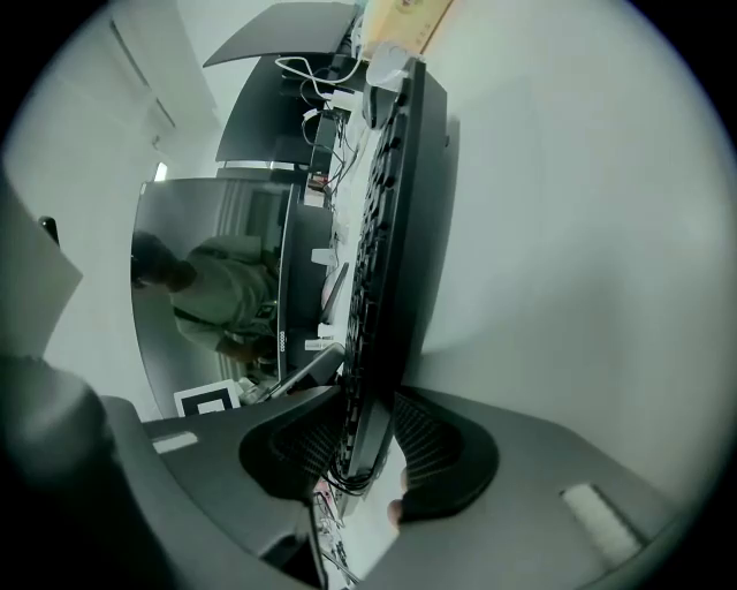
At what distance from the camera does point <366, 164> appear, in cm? ~22.3 centimeters
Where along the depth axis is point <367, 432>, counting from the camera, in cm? ~10.4 centimeters
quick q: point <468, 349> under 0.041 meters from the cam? no
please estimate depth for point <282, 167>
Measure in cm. ~51.4 centimeters
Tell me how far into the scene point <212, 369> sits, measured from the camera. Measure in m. ~2.077 meters
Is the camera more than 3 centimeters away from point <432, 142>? yes
